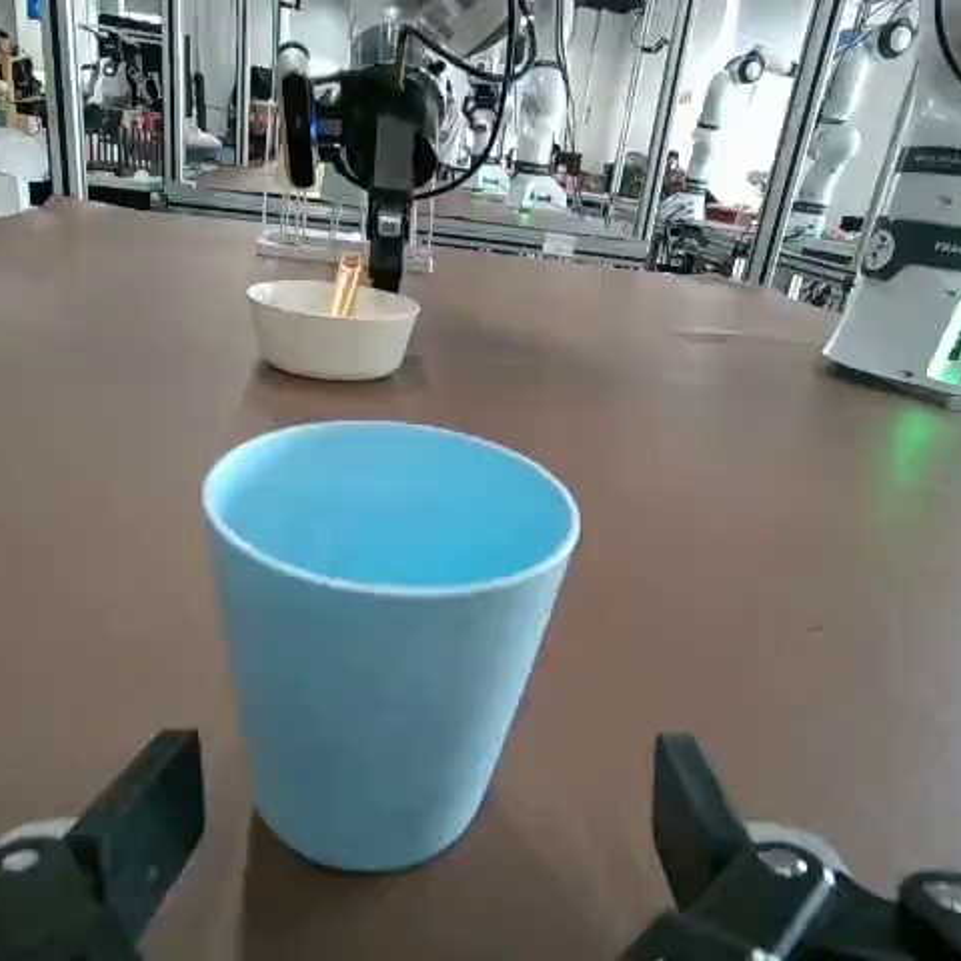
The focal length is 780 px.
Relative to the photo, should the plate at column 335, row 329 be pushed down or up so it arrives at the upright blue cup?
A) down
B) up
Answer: A
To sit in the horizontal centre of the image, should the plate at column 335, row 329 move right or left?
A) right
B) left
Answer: A
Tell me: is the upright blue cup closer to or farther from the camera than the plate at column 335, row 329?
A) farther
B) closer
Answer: B
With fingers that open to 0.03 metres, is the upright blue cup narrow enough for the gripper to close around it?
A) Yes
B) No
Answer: B
